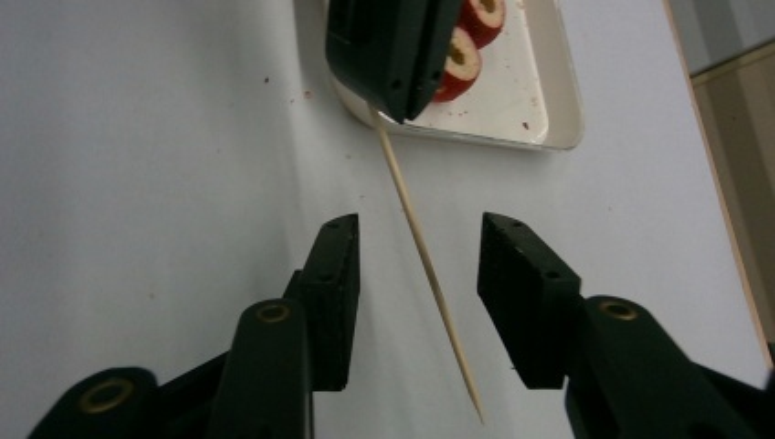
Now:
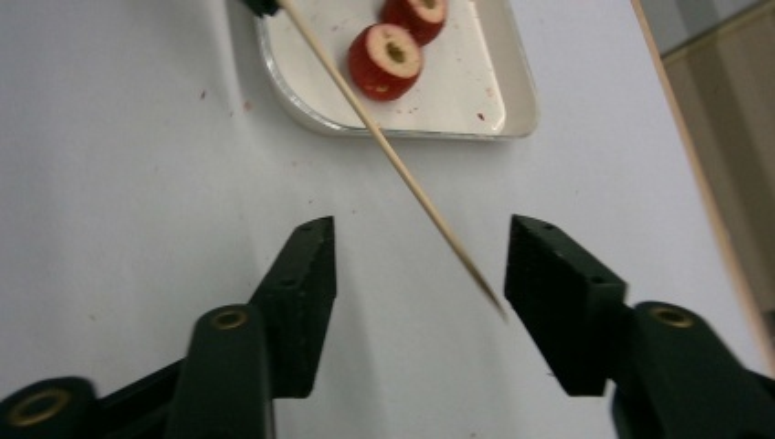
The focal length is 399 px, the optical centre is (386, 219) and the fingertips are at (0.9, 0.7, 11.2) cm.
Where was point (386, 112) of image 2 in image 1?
[438, 113]
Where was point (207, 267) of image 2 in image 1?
[261, 254]
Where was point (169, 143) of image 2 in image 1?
[230, 125]
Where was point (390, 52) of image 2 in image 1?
[451, 53]
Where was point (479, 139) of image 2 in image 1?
[526, 149]
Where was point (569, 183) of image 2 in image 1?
[602, 200]
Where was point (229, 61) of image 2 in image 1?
[293, 46]
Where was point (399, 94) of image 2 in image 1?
[455, 96]
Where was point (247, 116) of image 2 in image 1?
[307, 104]
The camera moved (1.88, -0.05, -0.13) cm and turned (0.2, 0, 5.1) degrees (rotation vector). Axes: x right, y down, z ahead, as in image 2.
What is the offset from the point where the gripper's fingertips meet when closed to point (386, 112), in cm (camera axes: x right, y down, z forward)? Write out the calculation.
Same point in image 1: (438, 113)
Lens distortion: small
With the camera's turn undone = (438, 113) rotated by (-0.2, 0, -5.1) degrees = (428, 110)
Shift in x = 428 - 386 = 42 px
Pixels from centre = 428 - 386 = 42 px
Depth = (focal length · move right - pixels from centre · move ahead) / shift = (399 · 1.88 - 42 · (-0.13)) / 42 = (750.12 - (-5.46)) / 42 = 755.58 / 42 = 18.0 cm
Right of the camera = (x - centre x) · depth / focal length = (386 - 386) · 18.0 / 399 = 0.0 cm
Down from the camera = (y - centre y) · depth / focal length = (112 - 219) · 18.0 / 399 = -4.8 cm
From the fingertips = (right, down, depth) - fingertips = (0.0, -4.8, 18.0) - (0.9, 0.7, 11.2) = (-0.9, -5.5, 6.8) cm
Between the fingers? no
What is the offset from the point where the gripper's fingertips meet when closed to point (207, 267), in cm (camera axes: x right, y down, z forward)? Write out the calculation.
Same point in image 1: (261, 254)
Lens distortion: small
With the camera's turn undone = (261, 254) rotated by (-0.2, 0, -5.1) degrees = (265, 266)
Shift in x = 265 - 207 = 58 px
Pixels from centre = 265 - 386 = -121 px
Depth = (focal length · move right - pixels from centre · move ahead) / shift = (399 · 1.88 - (-121) · (-0.13)) / 58 = (750.12 - 15.73) / 58 = 734.39 / 58 = 12.7 cm
Right of the camera = (x - centre x) · depth / focal length = (207 - 386) · 12.7 / 399 = -5.7 cm
Down from the camera = (y - centre y) · depth / focal length = (267 - 219) · 12.7 / 399 = 1.5 cm
From the fingertips = (right, down, depth) - fingertips = (-5.7, 1.5, 12.7) - (0.9, 0.7, 11.2) = (-6.6, 0.8, 1.5) cm
Between the fingers? no
